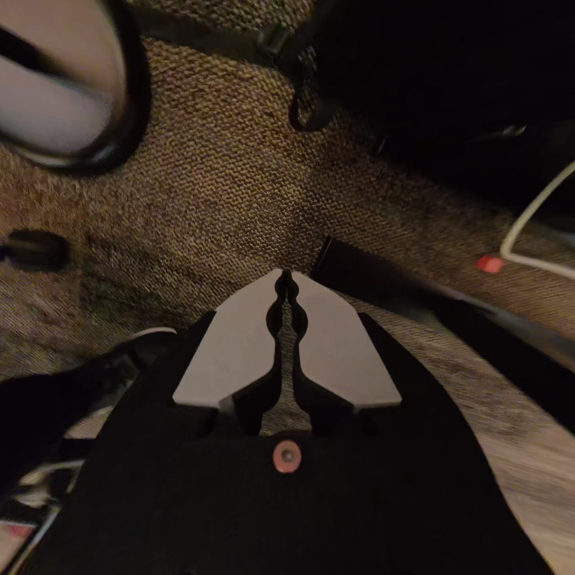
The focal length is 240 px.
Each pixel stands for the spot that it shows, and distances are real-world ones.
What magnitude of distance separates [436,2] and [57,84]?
406mm

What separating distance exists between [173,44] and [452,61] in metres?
0.325

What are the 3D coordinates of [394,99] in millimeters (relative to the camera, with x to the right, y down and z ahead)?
(109, -191, 246)

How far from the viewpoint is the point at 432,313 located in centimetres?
41.6

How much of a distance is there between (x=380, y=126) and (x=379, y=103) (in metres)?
0.079

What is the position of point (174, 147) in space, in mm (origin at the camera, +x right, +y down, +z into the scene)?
(-163, -202, 349)

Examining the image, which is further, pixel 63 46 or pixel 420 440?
pixel 63 46

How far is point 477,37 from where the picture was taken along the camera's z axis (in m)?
0.172

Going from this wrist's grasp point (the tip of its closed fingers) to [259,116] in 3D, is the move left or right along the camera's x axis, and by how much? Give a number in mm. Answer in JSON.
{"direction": "left", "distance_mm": 39}

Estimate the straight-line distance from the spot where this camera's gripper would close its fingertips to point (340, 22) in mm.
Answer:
223

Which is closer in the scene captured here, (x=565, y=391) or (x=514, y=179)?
(x=565, y=391)

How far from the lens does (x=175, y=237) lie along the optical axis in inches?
15.58

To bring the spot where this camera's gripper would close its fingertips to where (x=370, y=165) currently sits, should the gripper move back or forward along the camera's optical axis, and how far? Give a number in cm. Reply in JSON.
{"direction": "forward", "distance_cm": 21.1}

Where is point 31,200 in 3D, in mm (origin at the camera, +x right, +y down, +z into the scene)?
(-399, -135, 376)

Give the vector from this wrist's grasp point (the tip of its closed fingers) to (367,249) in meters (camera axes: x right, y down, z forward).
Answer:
(0.133, -0.056, 0.256)

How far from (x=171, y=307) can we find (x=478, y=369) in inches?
24.02

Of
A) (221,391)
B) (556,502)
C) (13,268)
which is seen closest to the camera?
(221,391)

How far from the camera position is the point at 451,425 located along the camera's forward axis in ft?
0.197

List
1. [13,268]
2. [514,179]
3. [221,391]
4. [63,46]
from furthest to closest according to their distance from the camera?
[13,268]
[514,179]
[63,46]
[221,391]

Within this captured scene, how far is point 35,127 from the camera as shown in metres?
0.312

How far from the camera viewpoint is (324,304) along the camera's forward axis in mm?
101

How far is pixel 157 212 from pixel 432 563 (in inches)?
17.43

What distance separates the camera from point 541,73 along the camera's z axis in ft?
0.561

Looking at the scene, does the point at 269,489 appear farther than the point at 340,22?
No

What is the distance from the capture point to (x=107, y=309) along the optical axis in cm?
44.4

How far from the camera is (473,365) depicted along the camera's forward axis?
48.1 cm

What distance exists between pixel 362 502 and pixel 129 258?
0.469 m
